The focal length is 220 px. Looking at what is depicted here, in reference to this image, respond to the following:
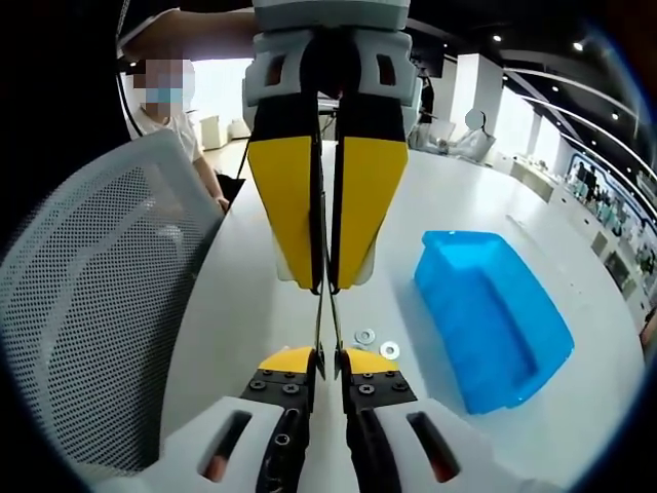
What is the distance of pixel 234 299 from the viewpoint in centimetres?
17.8

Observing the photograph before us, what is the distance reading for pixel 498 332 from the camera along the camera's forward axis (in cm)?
15.8

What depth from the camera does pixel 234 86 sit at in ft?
9.499

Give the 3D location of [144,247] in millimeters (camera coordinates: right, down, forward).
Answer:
(-186, -4, 157)

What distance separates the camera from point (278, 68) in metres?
0.063

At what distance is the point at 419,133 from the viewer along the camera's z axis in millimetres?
1986

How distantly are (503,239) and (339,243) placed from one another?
0.785ft

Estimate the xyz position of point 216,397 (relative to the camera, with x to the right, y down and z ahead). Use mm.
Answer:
(-79, 101, 109)

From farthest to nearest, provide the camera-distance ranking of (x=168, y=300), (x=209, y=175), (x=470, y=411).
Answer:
(x=209, y=175) → (x=168, y=300) → (x=470, y=411)

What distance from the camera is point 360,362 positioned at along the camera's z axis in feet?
0.291

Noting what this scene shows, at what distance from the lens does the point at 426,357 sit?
0.146m

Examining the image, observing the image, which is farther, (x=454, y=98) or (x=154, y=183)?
(x=454, y=98)

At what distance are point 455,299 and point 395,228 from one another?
15.5 cm

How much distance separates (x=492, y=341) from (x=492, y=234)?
0.150 meters

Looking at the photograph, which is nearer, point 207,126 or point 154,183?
point 154,183

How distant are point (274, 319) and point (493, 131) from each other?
4.686 meters

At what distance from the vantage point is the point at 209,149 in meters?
3.208

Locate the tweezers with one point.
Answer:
(318, 330)
